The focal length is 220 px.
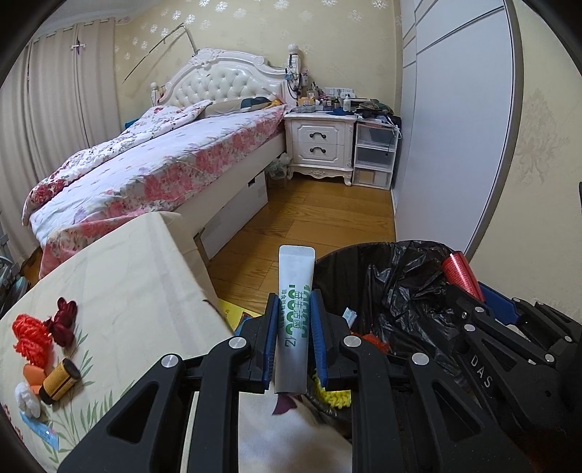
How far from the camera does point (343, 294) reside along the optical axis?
32.2 centimetres

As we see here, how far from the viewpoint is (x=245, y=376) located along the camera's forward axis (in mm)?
65

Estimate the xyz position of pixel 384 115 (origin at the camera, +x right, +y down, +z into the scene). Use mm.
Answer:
(664, -947, 1344)

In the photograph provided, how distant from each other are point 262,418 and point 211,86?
2446mm

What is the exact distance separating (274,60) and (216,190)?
4.911 feet

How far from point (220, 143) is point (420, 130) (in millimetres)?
914

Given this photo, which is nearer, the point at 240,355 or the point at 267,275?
the point at 240,355

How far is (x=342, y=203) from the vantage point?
149.0 cm

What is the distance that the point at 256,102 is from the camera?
149.9 cm

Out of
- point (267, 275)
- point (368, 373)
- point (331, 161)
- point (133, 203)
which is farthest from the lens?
point (331, 161)

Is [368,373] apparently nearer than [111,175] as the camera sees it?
Yes

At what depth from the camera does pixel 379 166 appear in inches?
60.92

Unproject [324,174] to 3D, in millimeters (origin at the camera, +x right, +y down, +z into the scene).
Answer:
(234, -549, 1677)

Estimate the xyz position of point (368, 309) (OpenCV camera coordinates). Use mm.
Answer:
(114, 100, 320)

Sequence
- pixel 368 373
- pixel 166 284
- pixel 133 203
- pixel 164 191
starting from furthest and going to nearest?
pixel 164 191 > pixel 133 203 > pixel 166 284 > pixel 368 373

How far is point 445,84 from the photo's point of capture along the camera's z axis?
429 millimetres

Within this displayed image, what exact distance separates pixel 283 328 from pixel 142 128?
7.735 feet

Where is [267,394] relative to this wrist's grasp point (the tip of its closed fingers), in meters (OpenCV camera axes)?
(-0.017, 0.062, -0.010)

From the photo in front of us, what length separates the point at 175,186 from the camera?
70.8 centimetres

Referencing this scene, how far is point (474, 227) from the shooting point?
0.330m

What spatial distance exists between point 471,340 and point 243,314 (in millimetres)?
878

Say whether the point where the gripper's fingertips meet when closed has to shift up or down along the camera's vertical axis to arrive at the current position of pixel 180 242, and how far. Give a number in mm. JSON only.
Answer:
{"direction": "up", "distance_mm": 38}

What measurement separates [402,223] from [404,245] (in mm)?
885

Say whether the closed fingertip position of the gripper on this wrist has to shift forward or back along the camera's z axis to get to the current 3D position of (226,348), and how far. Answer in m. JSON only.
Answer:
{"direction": "back", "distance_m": 0.057}

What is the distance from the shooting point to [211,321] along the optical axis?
0.164 metres

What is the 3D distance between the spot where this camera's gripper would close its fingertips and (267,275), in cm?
91.3
